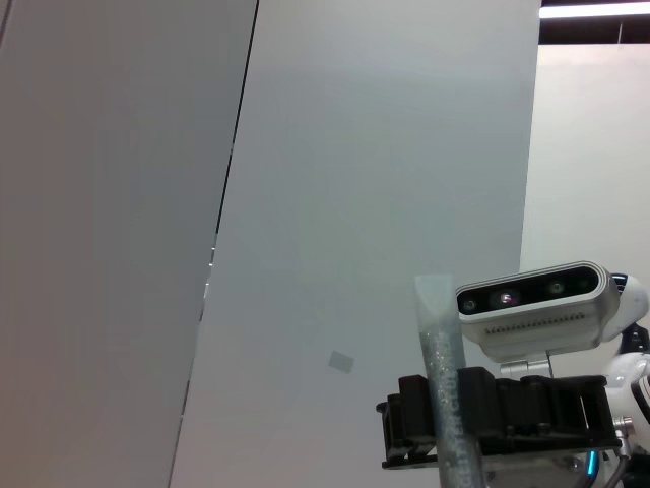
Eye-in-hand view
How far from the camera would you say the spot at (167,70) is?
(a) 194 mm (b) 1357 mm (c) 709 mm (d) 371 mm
c
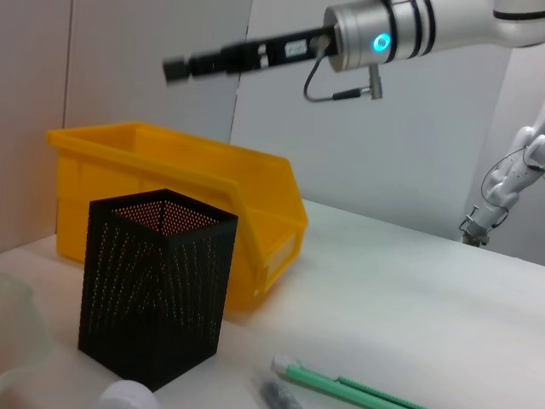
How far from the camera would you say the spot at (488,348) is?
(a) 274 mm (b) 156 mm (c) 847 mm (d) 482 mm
d
